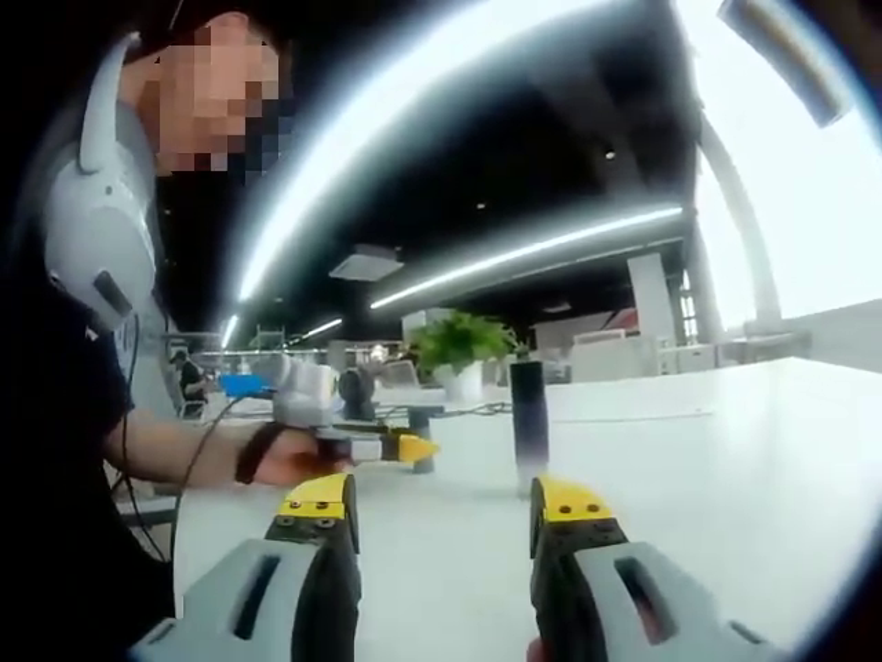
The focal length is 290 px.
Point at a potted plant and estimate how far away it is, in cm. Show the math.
Location: (460, 341)
Edges: (437, 380), (480, 317)
Apparent span = √((480 − 437)² + (380 − 317)²) = 76 px
Physical span ≈ 26.6 cm
Depth = focal length × physical span ÷ apparent span = 290 × 26.6 ÷ 76 = 101.5 cm
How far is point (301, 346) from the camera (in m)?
4.878
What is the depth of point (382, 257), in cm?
376.8
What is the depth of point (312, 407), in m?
0.268
